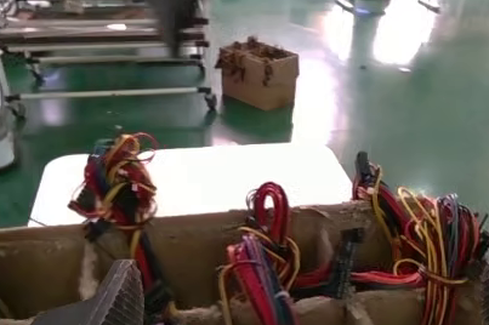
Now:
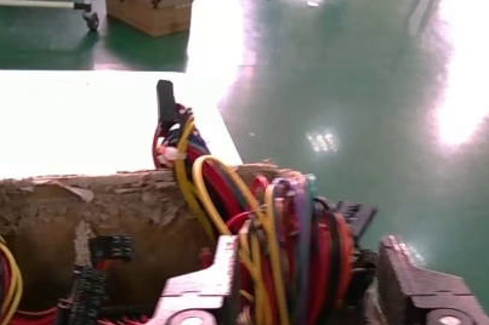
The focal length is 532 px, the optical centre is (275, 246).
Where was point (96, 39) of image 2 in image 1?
[215, 116]
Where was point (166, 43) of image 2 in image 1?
[275, 115]
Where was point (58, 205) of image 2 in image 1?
[310, 220]
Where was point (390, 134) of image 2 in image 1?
[488, 184]
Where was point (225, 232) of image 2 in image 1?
[399, 233]
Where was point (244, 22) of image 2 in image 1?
[341, 91]
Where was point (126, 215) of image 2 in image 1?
[344, 225]
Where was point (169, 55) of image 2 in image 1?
[277, 125]
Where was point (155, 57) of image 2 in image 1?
[266, 128]
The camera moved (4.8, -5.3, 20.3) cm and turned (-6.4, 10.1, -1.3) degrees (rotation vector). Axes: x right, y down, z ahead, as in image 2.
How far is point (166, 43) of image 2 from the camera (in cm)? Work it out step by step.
In image 1: (275, 115)
Lens distortion: small
Corrected for the turn = (275, 115) rotated by (6.4, -10.1, 1.3) degrees = (182, 46)
Disparity in x = 182 - 166 = 16 px
Pixels from centre = 182 - 275 = -93 px
Depth = (focal length * move right - pixels from centre * move ahead) / disparity = (532 * 4.8 - (-93) * 20.3) / 16 = (2553.6 - (-1887.9)) / 16 = 4441.5 / 16 = 277.6 cm
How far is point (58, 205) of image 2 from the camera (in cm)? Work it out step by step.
In image 1: (310, 220)
Lens distortion: small
Corrected for the turn = (310, 220) rotated by (6.4, -10.1, 1.3) degrees = (217, 159)
Disparity in x = 217 - 58 = 159 px
Pixels from centre = 217 - 275 = -58 px
Depth = (focal length * move right - pixels from centre * move ahead) / disparity = (532 * 4.8 - (-58) * 20.3) / 159 = (2553.6 - (-1177.4)) / 159 = 3731 / 159 = 23.5 cm
